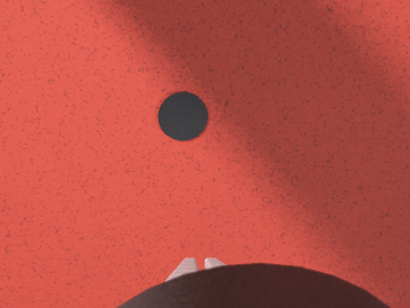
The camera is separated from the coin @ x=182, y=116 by 0.238 m.
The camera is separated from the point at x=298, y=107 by 0.245 m.
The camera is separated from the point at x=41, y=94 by 0.230 m.
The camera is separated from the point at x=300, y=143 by 0.250 m.
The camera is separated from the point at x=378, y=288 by 0.280 m.
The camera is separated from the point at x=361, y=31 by 0.236 m.
